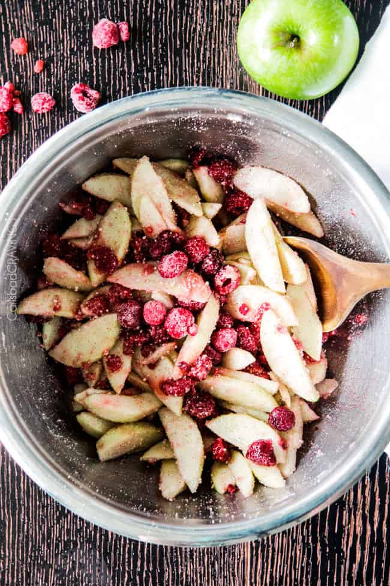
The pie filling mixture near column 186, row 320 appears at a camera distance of 545 mm.
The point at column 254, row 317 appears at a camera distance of 557 mm.
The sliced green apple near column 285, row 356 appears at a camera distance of 549 mm.
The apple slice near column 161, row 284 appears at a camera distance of 550 mm.
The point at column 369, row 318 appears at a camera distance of 565 mm.
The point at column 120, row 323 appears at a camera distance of 551 mm.
